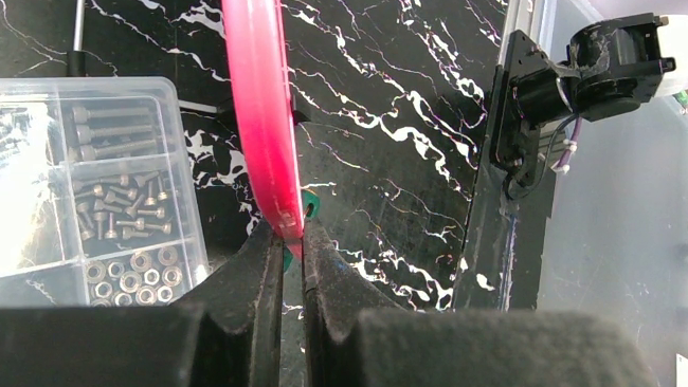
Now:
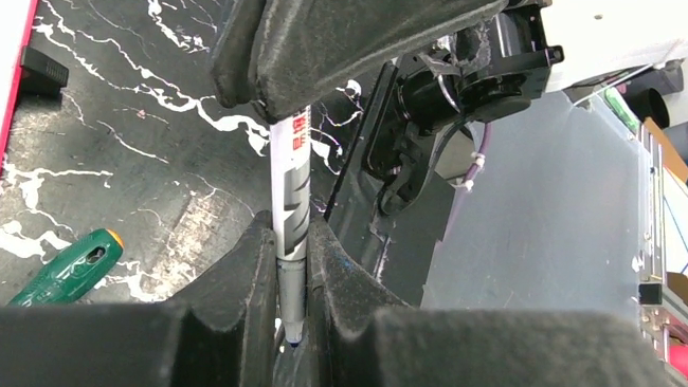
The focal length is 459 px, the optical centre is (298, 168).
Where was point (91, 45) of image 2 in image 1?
[307, 80]
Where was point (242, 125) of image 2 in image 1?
[410, 134]
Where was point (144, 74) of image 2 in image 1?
[343, 100]
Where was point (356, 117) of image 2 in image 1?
[483, 119]
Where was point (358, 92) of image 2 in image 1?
[482, 97]
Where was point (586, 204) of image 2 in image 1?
[651, 177]
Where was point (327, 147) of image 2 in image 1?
[466, 147]
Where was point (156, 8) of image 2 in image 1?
[341, 42]
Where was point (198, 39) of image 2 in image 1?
[372, 65]
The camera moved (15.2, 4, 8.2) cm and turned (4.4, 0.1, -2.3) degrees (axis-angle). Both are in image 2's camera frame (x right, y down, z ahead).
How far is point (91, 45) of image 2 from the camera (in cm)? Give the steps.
Match in image 1: (307, 80)
Lens distortion: small
Corrected for the turn = (307, 80) rotated by (-4.4, -0.1, 2.3) degrees = (309, 116)
Shift in x = 309 - 91 = 218 px
Pixels from centre = 309 - 298 = 11 px
Depth = (focal length * move right - pixels from centre * move ahead) / shift = (459 * 15.2 - 11 * 8.2) / 218 = (6976.8 - 90.2) / 218 = 6886.6 / 218 = 31.6 cm
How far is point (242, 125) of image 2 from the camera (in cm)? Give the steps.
Match in image 1: (410, 134)
Lens distortion: small
Corrected for the turn = (410, 134) rotated by (-4.4, -0.1, 2.3) degrees = (409, 174)
Shift in x = 409 - 242 = 167 px
Pixels from centre = 409 - 298 = 111 px
Depth = (focal length * move right - pixels from centre * move ahead) / shift = (459 * 15.2 - 111 * 8.2) / 167 = (6976.8 - 910.2) / 167 = 6066.6 / 167 = 36.3 cm
